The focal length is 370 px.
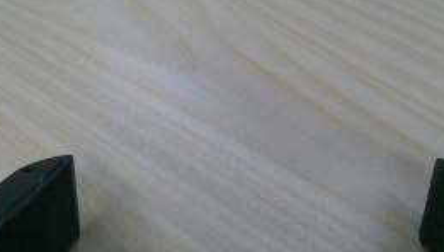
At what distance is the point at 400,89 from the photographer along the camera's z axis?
0.120 metres

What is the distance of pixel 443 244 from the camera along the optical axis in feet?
0.261

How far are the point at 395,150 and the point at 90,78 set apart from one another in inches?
3.84

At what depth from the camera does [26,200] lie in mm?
63

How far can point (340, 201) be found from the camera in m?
0.102

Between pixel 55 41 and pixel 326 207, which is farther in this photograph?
pixel 55 41

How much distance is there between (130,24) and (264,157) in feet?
0.227

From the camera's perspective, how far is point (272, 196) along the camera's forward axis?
10.2 centimetres

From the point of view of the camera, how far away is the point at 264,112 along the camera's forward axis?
4.55 inches

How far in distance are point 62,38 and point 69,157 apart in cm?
6.6

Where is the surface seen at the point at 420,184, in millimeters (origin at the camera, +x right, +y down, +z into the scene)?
(56, 17, 104)

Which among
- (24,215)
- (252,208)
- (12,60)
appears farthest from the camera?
(12,60)

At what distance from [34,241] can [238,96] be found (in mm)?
73

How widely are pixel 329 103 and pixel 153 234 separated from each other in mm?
66

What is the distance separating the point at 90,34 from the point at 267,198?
0.276ft

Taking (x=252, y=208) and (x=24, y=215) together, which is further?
(x=252, y=208)

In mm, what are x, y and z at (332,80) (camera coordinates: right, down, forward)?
(36, -14, 122)

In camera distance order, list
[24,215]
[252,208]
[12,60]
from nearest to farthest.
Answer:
[24,215] → [252,208] → [12,60]

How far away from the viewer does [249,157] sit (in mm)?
108

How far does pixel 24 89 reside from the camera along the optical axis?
11.9cm

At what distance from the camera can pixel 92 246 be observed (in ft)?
0.311

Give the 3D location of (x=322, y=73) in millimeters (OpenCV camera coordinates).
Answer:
(33, -17, 123)
